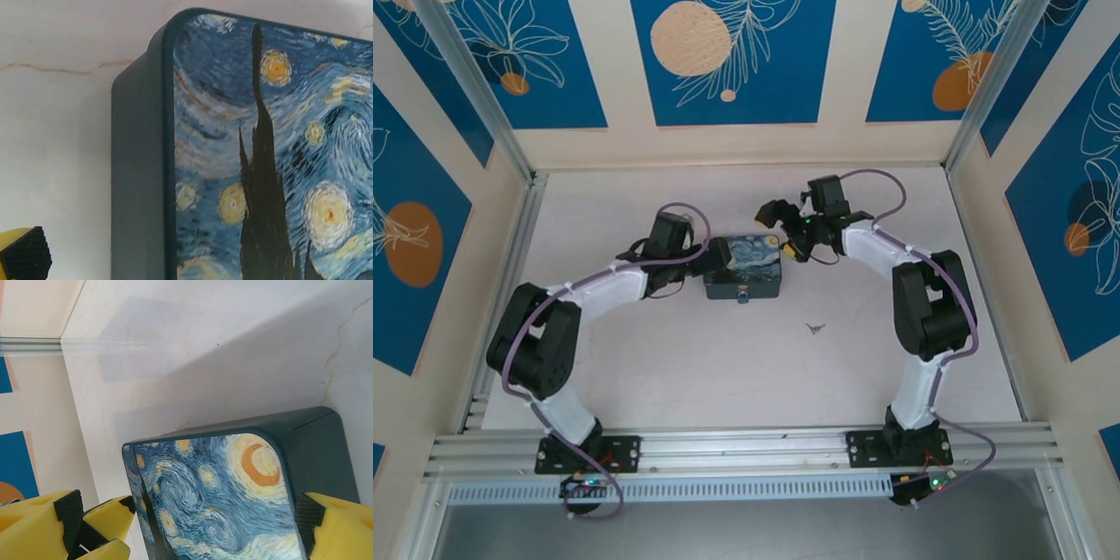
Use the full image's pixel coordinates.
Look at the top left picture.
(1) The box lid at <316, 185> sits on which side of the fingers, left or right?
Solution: Right for the box lid at <316, 185>.
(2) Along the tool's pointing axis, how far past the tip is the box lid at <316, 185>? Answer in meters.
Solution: Looks like 0.032 m.
